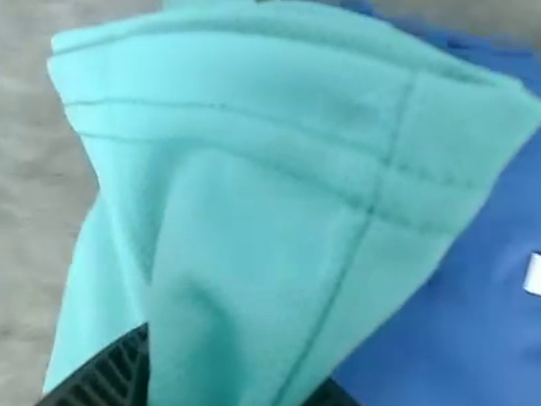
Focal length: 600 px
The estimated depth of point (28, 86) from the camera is 8.9 in.
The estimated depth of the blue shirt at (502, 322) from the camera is 8.8 in.
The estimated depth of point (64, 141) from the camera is 9.1 in.
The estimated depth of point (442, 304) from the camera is 8.8 in.
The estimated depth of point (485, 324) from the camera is 8.8 in.
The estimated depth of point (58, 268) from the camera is 9.2 in.
